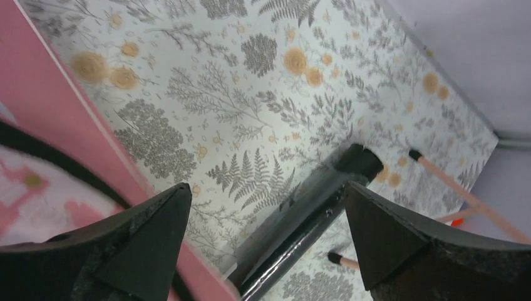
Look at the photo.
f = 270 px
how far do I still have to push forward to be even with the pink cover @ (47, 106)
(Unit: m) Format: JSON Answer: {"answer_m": 0.151}
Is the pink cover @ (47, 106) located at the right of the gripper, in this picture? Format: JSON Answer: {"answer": false}
